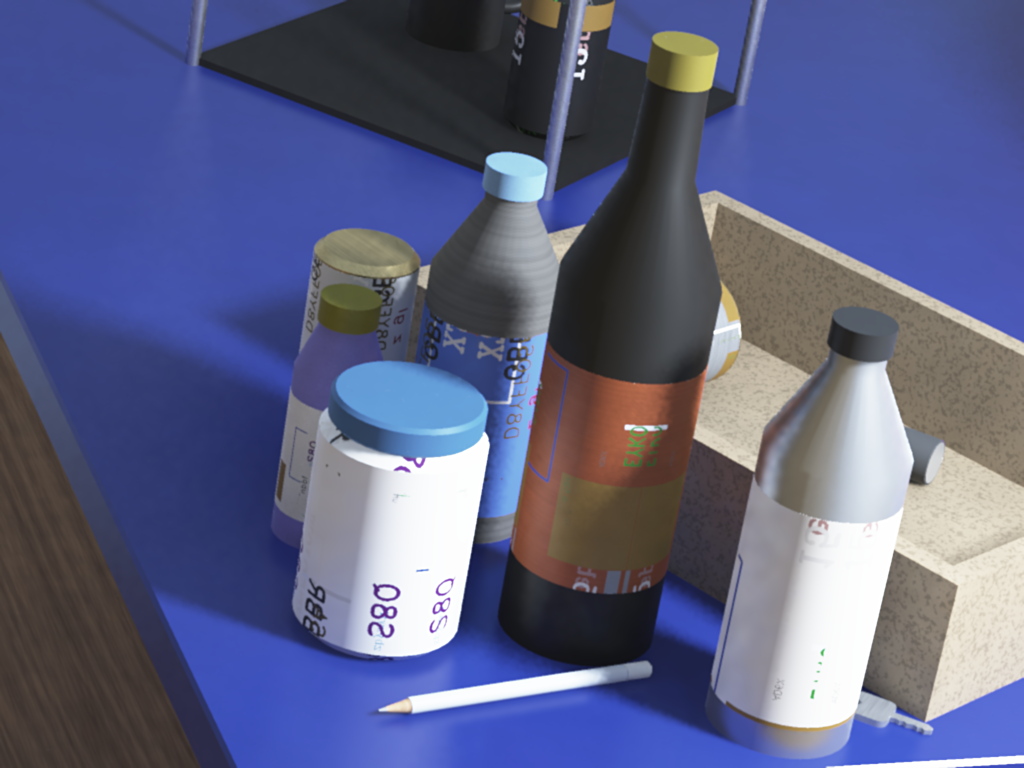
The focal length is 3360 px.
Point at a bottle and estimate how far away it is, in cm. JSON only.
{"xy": [619, 390], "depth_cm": 152.7}
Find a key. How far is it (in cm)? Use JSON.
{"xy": [885, 714], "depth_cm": 158.6}
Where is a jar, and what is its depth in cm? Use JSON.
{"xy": [391, 510], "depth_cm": 152.4}
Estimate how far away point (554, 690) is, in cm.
156.0
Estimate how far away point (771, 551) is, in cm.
150.6
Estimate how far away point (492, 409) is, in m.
1.649
